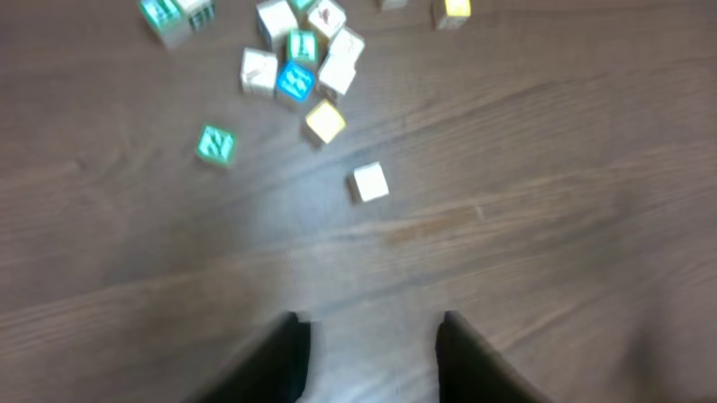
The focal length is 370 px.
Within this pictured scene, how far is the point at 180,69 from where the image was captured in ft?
1.175

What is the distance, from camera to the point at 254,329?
362 millimetres

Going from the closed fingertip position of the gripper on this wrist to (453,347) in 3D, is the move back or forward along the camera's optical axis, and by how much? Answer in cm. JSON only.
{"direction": "back", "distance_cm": 2.3}

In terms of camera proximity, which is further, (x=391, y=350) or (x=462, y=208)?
(x=462, y=208)

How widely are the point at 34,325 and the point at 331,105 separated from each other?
13.03 inches

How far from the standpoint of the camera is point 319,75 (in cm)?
36.1

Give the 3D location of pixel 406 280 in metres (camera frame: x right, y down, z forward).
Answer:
(0.051, 0.087, 0.405)

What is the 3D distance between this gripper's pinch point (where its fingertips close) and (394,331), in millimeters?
324

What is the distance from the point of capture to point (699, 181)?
52.4 centimetres

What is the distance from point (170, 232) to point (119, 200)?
0.054m

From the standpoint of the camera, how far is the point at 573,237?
0.463 metres

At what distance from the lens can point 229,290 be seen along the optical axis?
358mm

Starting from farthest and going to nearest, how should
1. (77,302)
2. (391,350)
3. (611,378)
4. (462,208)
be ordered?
(611,378), (462,208), (391,350), (77,302)

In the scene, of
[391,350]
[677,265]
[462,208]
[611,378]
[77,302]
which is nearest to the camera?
[77,302]

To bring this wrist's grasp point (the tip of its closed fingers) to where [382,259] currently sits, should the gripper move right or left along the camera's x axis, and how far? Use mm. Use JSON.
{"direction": "right", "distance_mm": 26}

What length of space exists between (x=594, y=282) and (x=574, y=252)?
50 mm

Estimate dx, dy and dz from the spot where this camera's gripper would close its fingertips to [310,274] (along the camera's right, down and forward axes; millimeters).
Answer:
(-50, 42, 284)

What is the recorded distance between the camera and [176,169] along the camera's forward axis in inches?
13.86

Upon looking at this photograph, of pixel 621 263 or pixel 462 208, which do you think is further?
pixel 621 263

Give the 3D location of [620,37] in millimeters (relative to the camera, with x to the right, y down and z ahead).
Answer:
(362, -229, 500)

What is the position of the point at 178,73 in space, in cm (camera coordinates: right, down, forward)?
(-17.9, -12.8, 35.7)

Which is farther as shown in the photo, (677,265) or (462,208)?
(677,265)

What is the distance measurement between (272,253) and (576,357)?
1.309 ft

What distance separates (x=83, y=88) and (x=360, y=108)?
26.7 centimetres

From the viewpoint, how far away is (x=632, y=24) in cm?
50.7

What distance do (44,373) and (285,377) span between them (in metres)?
0.377

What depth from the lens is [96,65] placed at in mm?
340
